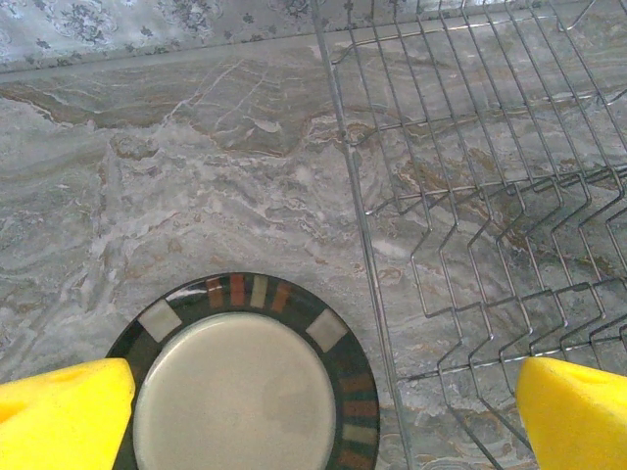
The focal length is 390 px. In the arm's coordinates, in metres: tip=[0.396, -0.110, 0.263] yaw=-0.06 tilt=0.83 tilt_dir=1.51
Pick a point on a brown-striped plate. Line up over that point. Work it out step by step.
Brown-striped plate: pixel (260, 303)
Spot straight below the gripper: (325, 386)
Error right in the image ≈ -0.055 m
Error up in the image ≈ 0.066 m
Image right, in the arm's axes = (cos(yaw), sin(yaw)) = (cos(-0.06), sin(-0.06)) = (0.998, -0.060)
Image up, in the arm's axes = (-sin(yaw), cos(yaw)) = (0.060, 0.998)
Move = error right · image right + error up · image up = -0.055 · (0.998, -0.060) + 0.066 · (0.060, 0.998) = (-0.051, 0.069) m
Goal = tip + move = (0.396, -0.110) + (-0.051, 0.069) = (0.345, -0.041) m
Length of the move = √((-0.051)² + 0.069²) = 0.086 m
Lined up to begin with (within 0.02 m)? 0.086 ≥ 0.02, so no
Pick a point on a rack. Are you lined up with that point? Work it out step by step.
Rack: pixel (482, 110)
Spot straight below the gripper: (325, 386)
Error right in the image ≈ 0.169 m
Error up in the image ≈ 0.274 m
Image right, in the arm's axes = (cos(yaw), sin(yaw)) = (cos(-0.06), sin(-0.06)) = (0.998, -0.060)
Image up, in the arm's axes = (-sin(yaw), cos(yaw)) = (0.060, 0.998)
Move = error right · image right + error up · image up = 0.169 · (0.998, -0.060) + 0.274 · (0.060, 0.998) = (0.185, 0.263) m
Goal = tip + move = (0.396, -0.110) + (0.185, 0.263) = (0.581, 0.153) m
Length of the move = √(0.185² + 0.263²) = 0.322 m
Lined up (within 0.02 m)? 0.322 ≥ 0.02, so no
